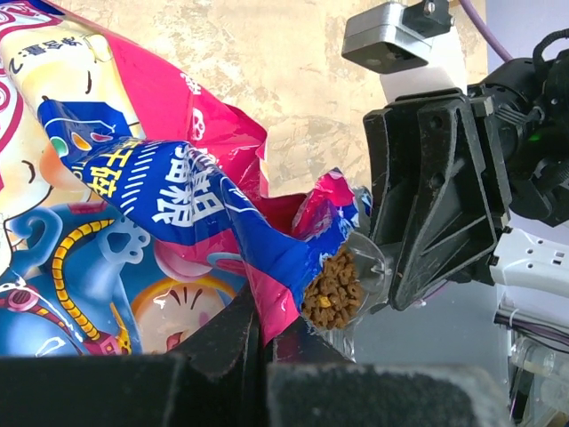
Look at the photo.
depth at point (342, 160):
20.5 inches
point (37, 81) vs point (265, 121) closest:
point (37, 81)
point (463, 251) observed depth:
9.7 inches
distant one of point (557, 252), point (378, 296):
point (557, 252)
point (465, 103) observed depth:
8.4 inches
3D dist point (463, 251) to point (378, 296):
2.6 inches
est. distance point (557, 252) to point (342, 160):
11.1 inches
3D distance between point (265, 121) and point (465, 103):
10.6 inches
